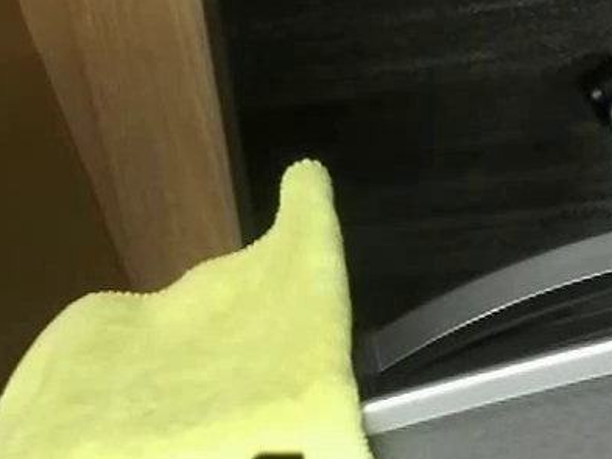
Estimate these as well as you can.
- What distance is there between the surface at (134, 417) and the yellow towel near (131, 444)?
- 0.011 m
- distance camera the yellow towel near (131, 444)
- 0.291 m
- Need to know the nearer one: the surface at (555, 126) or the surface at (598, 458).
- The surface at (598, 458)
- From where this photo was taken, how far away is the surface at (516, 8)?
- 1.291 m
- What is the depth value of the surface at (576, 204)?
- 1.311 m
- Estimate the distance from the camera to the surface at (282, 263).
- 0.342 m
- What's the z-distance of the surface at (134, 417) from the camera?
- 0.301 m
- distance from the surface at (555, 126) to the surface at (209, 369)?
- 1.047 m
